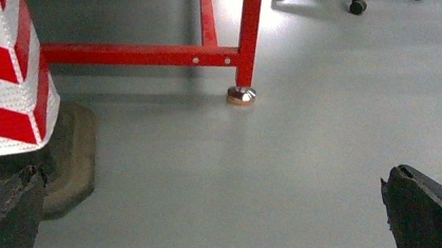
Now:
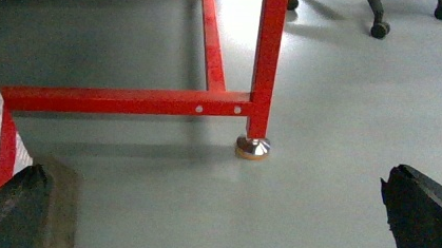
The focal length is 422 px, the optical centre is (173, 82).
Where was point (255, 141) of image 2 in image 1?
[243, 90]
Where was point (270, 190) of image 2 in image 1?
[255, 126]
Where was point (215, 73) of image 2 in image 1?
[209, 33]
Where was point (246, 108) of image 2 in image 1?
[234, 59]
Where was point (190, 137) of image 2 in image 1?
[188, 89]
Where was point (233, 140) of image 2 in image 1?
[225, 91]
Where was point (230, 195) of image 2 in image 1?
[221, 130]
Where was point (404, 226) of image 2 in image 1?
on the gripper
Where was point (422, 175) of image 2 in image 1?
on the gripper
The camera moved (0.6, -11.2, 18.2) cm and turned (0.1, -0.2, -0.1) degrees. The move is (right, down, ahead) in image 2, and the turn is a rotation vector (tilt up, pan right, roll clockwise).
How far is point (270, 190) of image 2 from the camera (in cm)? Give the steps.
Match in image 1: (255, 126)
Lens distortion: small
Corrected for the turn = (255, 126) rotated by (-0.1, 0.2, 0.1) degrees = (256, 127)
Parallax in y = 127 - 190 = -63 px
Pixels from centre = 127 - 82 = 45 px
Depth = (focal length * move down - pixels from centre * move ahead) / parallax = (422 * (-11.2) - 45 * 18.2) / (-63) = (-4726.4 - 819) / (-63) = -5545.4 / (-63) = 88.0 cm
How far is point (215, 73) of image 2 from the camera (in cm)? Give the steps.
Match in image 1: (209, 33)
Lens distortion: small
Corrected for the turn = (209, 33) rotated by (-0.1, 0.2, 0.1) degrees = (211, 34)
Parallax in y = 34 - 73 = -39 px
Pixels from centre = 34 - 82 = -48 px
Depth = (focal length * move down - pixels from centre * move ahead) / parallax = (422 * (-11.2) - (-48) * 18.2) / (-39) = (-4726.4 - (-873.6)) / (-39) = -3852.8 / (-39) = 98.8 cm
